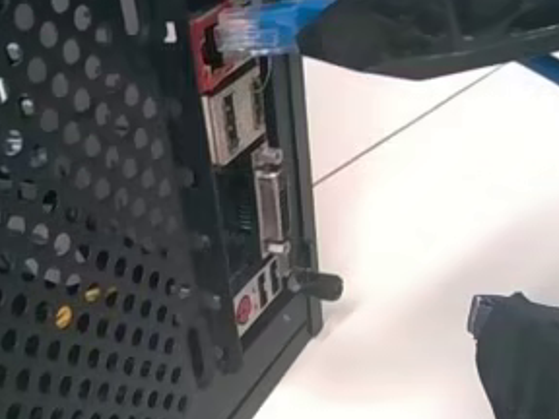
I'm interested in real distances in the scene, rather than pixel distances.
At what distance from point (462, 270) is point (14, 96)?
0.749 ft

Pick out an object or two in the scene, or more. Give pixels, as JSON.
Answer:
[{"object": "mesh vent", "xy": [18, 233]}]

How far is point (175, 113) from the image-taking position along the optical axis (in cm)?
18.9

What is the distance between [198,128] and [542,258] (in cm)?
18.6

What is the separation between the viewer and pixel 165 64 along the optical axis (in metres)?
0.182

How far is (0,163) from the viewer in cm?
13.9

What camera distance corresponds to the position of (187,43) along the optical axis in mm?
187

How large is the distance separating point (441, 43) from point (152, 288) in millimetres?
89

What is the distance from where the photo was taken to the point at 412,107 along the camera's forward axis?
459 millimetres

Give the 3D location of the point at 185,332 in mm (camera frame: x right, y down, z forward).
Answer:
(-26, 34, 211)

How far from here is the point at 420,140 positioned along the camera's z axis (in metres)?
0.428

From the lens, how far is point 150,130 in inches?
7.10

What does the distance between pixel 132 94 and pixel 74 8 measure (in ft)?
0.086

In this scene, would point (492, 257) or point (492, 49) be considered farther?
point (492, 257)

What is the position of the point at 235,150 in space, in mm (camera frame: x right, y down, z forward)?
(-13, -17, 225)

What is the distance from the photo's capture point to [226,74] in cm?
21.2

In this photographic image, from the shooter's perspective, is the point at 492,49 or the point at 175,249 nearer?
the point at 492,49

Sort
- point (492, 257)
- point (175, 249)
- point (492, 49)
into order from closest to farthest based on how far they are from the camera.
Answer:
point (492, 49) < point (175, 249) < point (492, 257)
